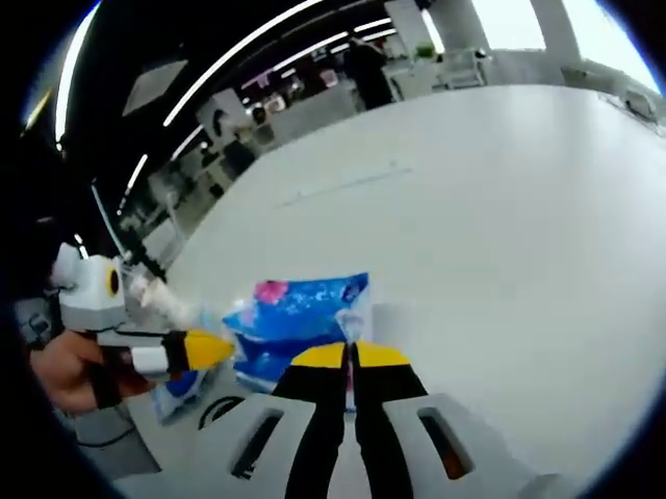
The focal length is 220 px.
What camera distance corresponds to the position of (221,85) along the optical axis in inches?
114.99

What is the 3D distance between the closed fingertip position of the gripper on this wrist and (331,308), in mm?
37

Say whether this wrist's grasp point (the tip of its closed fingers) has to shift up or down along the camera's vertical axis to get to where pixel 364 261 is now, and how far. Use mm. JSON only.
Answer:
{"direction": "up", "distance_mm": 37}

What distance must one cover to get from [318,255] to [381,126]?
47.2 centimetres

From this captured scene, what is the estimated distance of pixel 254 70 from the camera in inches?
103.54

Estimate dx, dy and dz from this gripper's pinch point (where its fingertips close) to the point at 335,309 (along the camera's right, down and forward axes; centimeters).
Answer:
(-1.6, -0.8, 2.8)

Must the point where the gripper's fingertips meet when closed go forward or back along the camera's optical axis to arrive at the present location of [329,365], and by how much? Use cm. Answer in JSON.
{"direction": "back", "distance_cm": 4.8}

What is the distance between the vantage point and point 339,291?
166 mm

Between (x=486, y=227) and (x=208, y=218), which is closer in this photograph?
(x=486, y=227)

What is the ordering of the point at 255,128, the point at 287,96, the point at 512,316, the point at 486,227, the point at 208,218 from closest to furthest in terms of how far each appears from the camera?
1. the point at 512,316
2. the point at 486,227
3. the point at 208,218
4. the point at 255,128
5. the point at 287,96

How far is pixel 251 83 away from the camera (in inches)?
102.27

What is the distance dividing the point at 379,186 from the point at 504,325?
10.38 inches

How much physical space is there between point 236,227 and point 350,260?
355 millimetres

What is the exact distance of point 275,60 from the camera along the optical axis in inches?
99.28

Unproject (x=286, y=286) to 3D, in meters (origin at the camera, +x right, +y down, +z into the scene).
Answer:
(-0.050, 0.038, 0.193)

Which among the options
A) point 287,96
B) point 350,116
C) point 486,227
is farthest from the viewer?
point 287,96

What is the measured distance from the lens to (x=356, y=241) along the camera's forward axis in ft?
0.867

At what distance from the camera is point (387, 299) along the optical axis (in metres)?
0.192

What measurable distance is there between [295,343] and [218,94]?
457.1 centimetres

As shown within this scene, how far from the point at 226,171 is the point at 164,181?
1.627 metres

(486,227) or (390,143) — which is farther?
(390,143)

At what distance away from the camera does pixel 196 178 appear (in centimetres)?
357.4

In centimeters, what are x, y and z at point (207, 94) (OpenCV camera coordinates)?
(-262.3, -293.1, 294.7)

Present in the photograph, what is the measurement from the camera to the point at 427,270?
19.4cm

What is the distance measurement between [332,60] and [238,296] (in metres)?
3.386

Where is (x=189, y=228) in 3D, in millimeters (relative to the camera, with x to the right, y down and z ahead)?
(-3023, -317, 3622)

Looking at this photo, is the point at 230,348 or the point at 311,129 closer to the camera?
the point at 230,348
